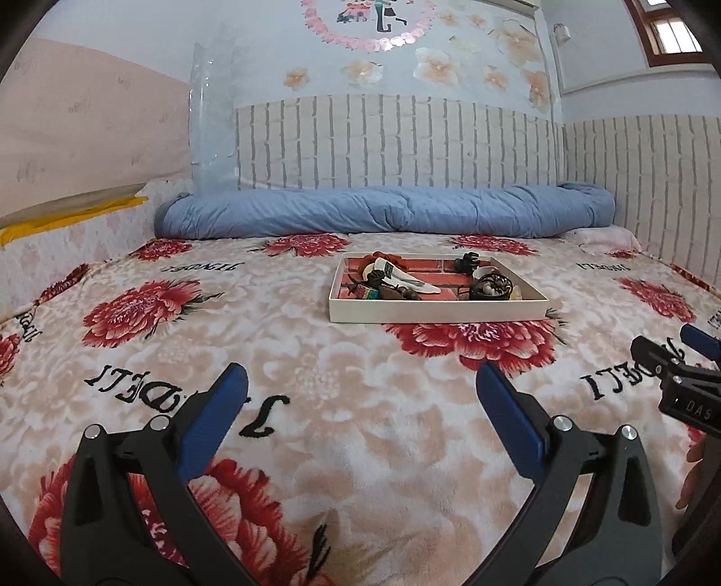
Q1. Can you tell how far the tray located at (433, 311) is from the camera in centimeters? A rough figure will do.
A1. approximately 36 cm

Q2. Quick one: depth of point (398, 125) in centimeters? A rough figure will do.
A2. approximately 118 cm

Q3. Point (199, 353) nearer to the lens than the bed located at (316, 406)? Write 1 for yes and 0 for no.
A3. 0

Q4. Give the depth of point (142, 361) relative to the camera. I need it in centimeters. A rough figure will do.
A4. approximately 26 cm

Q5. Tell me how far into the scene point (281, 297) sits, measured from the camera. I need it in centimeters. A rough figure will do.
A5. approximately 44 cm

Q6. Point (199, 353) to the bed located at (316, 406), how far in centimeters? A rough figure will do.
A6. approximately 17 cm

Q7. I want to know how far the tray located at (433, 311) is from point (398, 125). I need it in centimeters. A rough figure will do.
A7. approximately 116 cm

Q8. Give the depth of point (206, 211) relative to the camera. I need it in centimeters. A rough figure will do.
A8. approximately 91 cm

